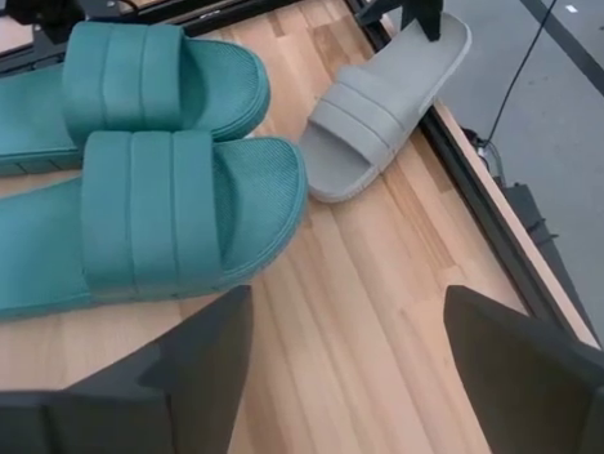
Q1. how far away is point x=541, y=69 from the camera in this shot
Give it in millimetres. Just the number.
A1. 1587

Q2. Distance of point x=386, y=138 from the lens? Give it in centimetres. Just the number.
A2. 40.5

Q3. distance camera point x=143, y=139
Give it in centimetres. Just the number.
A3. 25.4

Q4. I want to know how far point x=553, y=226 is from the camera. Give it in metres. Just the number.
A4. 1.318

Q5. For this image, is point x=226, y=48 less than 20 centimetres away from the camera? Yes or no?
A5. No

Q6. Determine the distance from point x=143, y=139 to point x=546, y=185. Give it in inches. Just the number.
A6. 57.3

